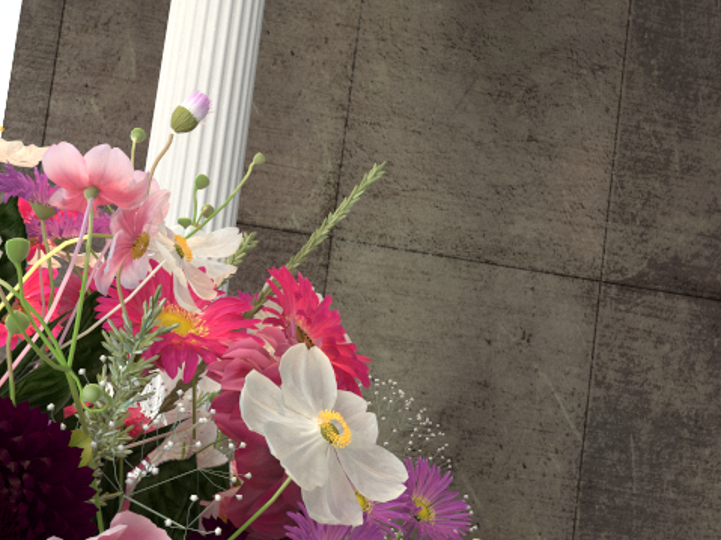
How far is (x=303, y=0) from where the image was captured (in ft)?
12.0

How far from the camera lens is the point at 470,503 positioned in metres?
3.49

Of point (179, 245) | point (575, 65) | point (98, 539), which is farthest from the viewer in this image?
point (575, 65)

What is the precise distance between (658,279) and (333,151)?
0.96 meters

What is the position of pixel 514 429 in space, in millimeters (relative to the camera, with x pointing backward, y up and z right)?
(-3541, -427, 412)

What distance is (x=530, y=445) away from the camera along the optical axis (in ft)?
11.6

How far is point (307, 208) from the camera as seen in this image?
3560 mm

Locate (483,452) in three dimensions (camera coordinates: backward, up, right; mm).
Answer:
(-3518, -485, 329)

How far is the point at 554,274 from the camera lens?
3.64 meters

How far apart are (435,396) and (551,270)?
48 centimetres

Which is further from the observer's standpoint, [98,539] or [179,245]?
[179,245]

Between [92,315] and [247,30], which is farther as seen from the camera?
[247,30]

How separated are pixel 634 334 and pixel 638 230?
29cm

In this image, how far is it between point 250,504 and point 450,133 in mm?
3171

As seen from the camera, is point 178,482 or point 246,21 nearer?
point 178,482

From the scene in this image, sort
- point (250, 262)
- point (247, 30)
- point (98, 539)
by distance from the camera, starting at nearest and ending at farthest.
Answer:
1. point (98, 539)
2. point (247, 30)
3. point (250, 262)

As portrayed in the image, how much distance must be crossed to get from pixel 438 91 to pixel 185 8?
144 cm

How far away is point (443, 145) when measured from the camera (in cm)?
364

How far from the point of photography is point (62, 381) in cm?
52

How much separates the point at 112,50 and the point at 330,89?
0.57 m

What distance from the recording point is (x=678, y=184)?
3728 mm

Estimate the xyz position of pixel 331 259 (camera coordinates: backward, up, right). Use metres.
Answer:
(-3.55, 0.03, -0.07)

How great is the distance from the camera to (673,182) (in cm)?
373
